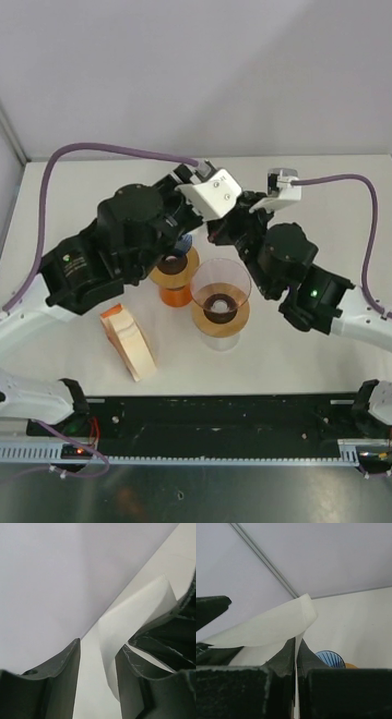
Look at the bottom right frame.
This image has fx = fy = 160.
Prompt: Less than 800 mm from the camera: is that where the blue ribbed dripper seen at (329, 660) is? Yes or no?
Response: yes

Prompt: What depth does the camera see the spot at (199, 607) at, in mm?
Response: 120 mm

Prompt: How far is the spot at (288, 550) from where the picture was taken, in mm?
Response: 700 mm

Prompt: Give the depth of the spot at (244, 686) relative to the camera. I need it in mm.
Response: 31 mm

